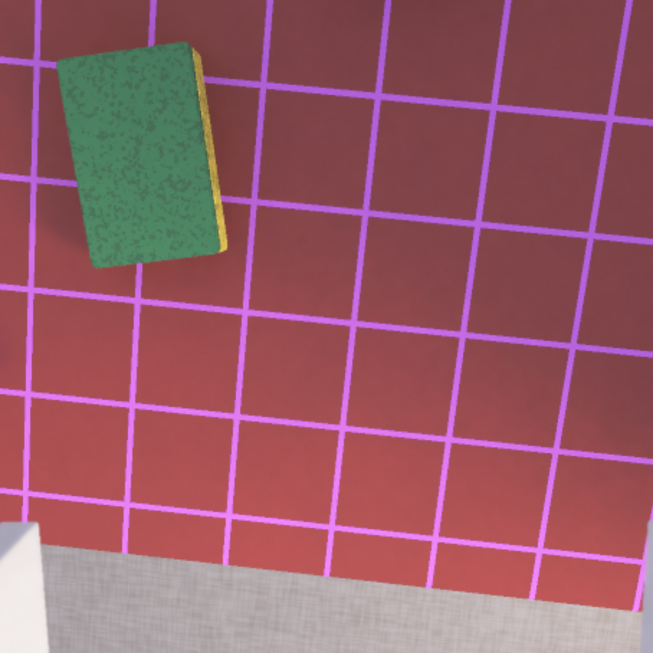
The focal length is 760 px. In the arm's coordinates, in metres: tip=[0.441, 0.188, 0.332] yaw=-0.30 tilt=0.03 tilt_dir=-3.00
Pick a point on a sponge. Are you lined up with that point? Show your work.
Sponge: at (143, 154)
Where the gripper would land: (353, 313)
Error right in the image ~ -0.095 m
Error up in the image ~ 0.078 m
Image right, in the arm's axes = (cos(yaw), sin(yaw)) = (cos(-0.30), sin(-0.30)) = (0.955, -0.296)
Image up, in the arm's axes = (-sin(yaw), cos(yaw)) = (0.296, 0.955)
Move = error right * image right + error up * image up = -0.095 * (0.955, -0.296) + 0.078 * (0.296, 0.955) = (-0.068, 0.103) m
New position = tip + move = (0.441, 0.188) + (-0.068, 0.103) = (0.373, 0.291) m
Length of the move = sqrt((-0.068)**2 + 0.103**2) = 0.123 m
Lined up (within 0.02 m)? 0.123 >= 0.02, so no
